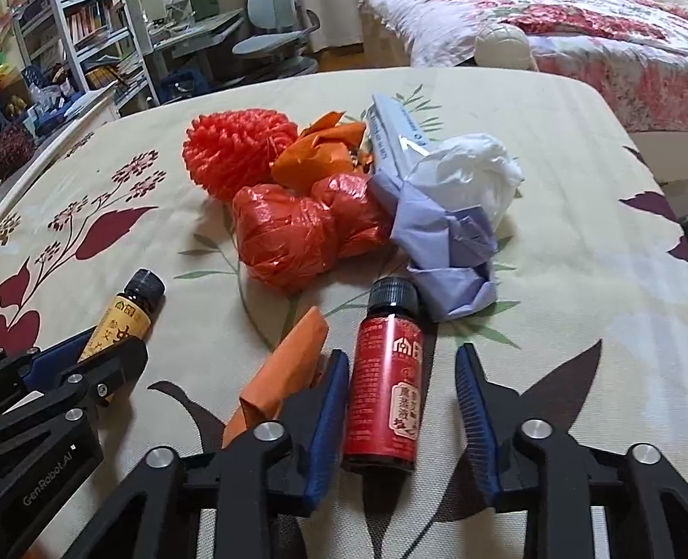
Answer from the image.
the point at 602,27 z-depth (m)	0.488
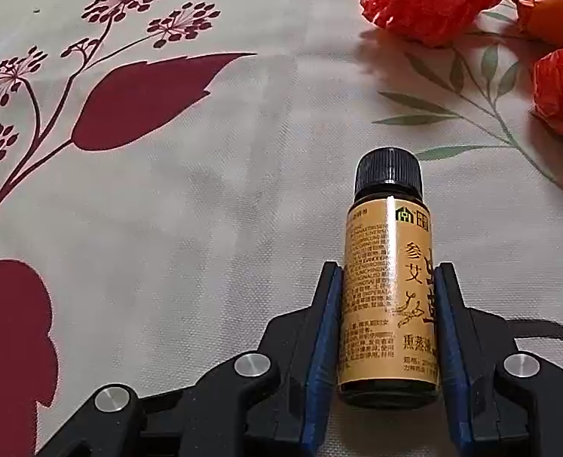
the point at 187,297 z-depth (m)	0.136
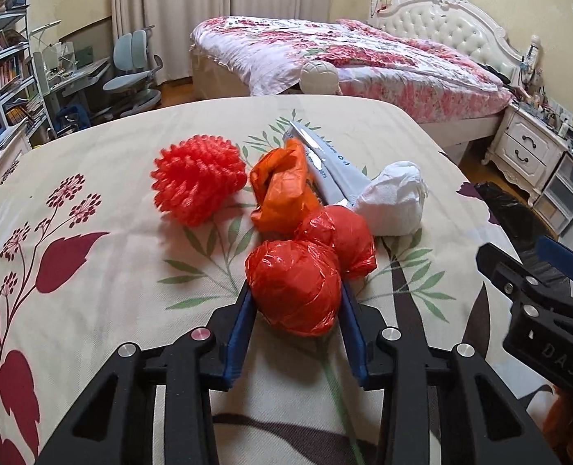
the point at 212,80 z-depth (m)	1.331
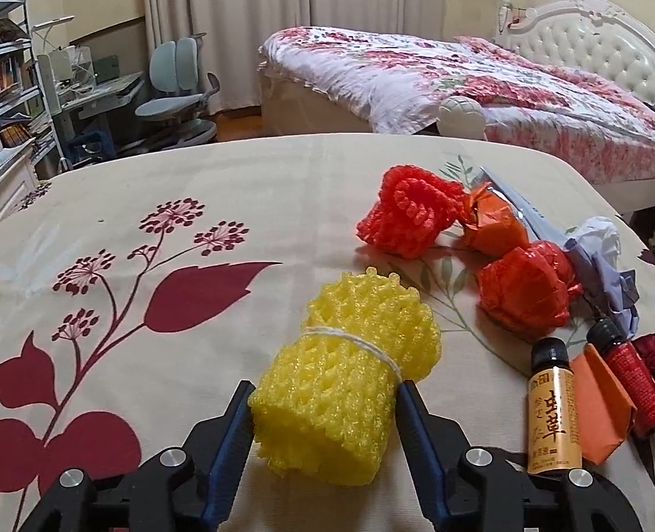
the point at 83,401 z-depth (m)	0.140
